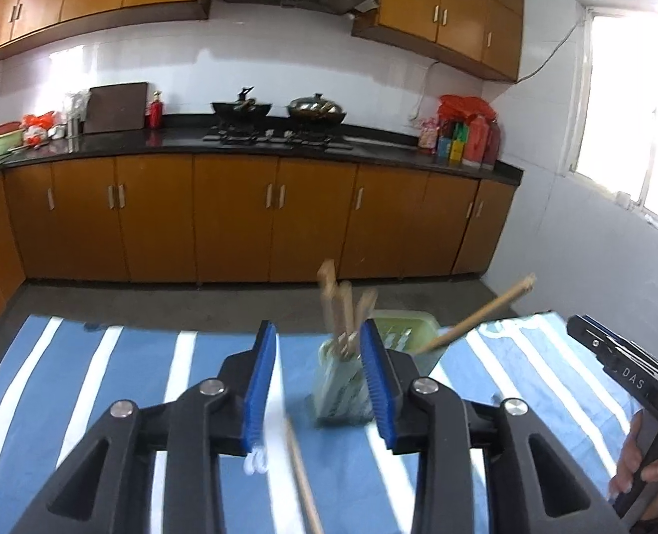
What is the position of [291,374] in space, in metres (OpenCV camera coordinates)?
(-0.054, 0.157, 0.426)

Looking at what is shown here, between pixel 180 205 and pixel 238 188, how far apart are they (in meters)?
0.286

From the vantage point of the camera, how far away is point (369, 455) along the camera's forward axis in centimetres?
32.7

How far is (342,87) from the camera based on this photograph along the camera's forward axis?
1.683 meters

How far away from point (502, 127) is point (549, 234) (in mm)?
851

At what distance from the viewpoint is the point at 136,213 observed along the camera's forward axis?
120.9 cm

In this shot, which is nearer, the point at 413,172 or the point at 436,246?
the point at 413,172

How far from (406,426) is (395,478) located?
0.318 meters

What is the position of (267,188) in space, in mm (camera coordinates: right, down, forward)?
(-277, -356, 1341)

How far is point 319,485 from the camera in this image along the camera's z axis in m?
0.283

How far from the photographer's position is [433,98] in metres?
1.850

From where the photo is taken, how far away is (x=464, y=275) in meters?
2.126

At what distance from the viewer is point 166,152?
1119 mm

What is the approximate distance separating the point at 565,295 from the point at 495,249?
66.6 centimetres

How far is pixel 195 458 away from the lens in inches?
2.15

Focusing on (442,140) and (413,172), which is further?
(442,140)

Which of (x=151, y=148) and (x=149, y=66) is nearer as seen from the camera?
(x=151, y=148)

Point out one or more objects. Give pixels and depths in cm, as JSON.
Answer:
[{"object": "pale green perforated caddy", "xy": [337, 393], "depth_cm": 31.8}, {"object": "chopstick", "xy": [479, 318], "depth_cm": 27.6}, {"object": "blue striped cloth", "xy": [85, 403], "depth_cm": 28.3}, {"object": "stick", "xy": [307, 492], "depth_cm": 27.0}]
